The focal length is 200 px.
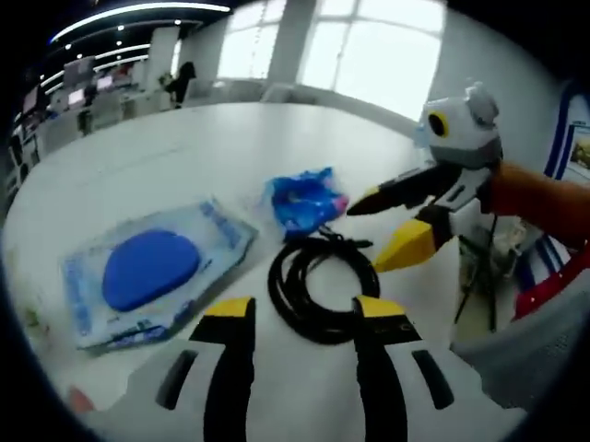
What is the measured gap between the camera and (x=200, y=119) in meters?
0.584

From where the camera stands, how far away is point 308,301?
0.481 ft

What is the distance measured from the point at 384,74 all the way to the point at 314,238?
7.845 ft

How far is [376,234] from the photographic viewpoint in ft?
0.847

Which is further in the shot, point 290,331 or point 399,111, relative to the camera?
point 399,111

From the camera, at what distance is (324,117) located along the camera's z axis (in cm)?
102.2

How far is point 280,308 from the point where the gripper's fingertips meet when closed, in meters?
0.032

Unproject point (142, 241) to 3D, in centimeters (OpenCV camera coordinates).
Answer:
(-16.2, 2.6, 14.7)

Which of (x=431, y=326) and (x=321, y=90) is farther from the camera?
(x=321, y=90)

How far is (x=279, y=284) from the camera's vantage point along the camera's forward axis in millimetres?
157

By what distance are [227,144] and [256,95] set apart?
7.127ft

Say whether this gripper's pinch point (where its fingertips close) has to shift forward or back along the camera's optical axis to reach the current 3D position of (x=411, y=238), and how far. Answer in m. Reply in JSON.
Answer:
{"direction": "back", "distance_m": 0.021}

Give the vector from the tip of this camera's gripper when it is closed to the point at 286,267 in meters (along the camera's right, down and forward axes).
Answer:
(-0.014, -0.001, 0.060)

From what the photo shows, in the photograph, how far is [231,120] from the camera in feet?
1.988

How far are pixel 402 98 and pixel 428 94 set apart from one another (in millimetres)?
319

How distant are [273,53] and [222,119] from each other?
2.768 m

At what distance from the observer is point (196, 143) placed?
392mm

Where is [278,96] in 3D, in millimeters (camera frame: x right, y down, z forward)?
(-177, -881, 1237)

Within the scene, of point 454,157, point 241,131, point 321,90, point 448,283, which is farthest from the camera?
point 321,90

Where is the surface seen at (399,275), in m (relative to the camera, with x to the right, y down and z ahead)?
(0.114, 0.070, 0.203)

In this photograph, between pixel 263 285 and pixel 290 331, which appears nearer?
pixel 290 331

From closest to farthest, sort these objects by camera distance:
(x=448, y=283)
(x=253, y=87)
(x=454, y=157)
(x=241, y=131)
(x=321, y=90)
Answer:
1. (x=454, y=157)
2. (x=448, y=283)
3. (x=241, y=131)
4. (x=253, y=87)
5. (x=321, y=90)

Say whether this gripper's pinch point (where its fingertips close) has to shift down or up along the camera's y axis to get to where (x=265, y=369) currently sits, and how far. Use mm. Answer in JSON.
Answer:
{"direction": "down", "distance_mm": 59}

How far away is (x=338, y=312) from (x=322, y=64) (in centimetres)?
285.3

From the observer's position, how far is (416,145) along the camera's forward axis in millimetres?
1116

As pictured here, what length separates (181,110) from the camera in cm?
69.7

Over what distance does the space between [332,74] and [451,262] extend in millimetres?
2640
